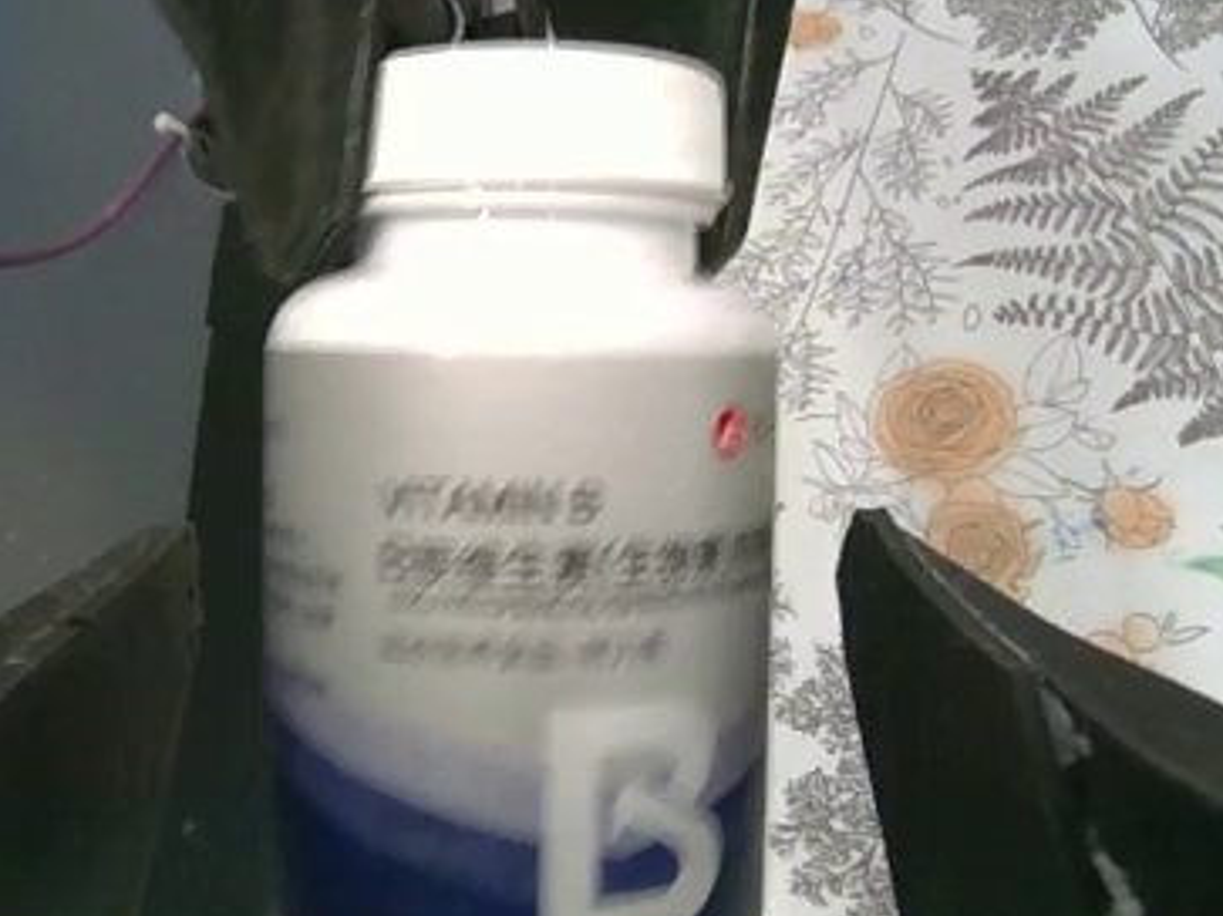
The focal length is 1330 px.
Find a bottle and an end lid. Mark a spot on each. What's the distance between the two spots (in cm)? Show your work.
Bottle: at (520, 415), depth ≈ 10.9 cm
End lid: at (587, 116), depth ≈ 11.4 cm
Difference across the image ≈ 2.6 cm
Depth difference = 11.4 - 10.9 = 0.5 cm
Distance = √(difference across the image² + depth difference²) = √(2.6² + 0.5²) = 2.6 cm
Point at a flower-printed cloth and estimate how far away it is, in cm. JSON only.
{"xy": [1194, 301], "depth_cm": 36.7}
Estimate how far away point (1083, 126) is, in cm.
41.4
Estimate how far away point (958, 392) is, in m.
0.38
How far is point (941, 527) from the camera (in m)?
0.35
